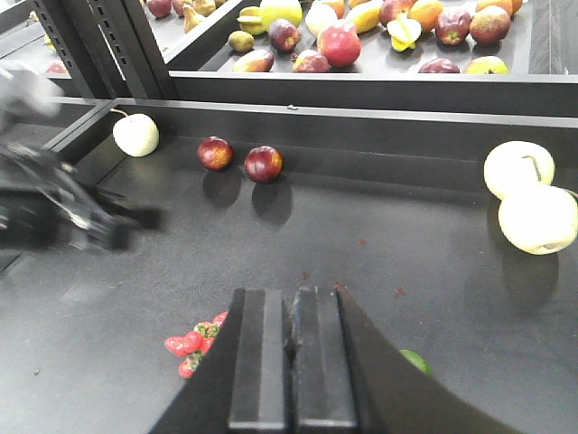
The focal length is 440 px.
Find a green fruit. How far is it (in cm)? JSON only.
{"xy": [241, 41], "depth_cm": 117.2}
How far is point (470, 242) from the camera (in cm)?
58.2
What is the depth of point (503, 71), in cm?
75.8
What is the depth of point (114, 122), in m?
0.936
